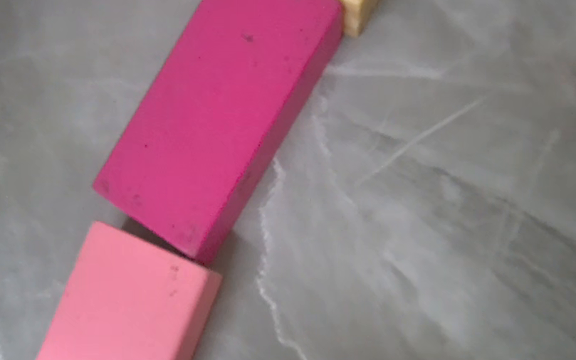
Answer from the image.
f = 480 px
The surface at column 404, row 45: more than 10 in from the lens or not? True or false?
False
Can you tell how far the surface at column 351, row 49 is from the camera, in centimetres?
It's 12.1 cm away.
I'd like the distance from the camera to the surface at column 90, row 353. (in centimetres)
Close to 9.3 cm.
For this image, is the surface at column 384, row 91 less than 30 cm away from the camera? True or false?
True
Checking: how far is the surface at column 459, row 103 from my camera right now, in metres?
The camera is 0.116 m from the surface at column 459, row 103.
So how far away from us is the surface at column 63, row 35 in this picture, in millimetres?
About 128 mm.
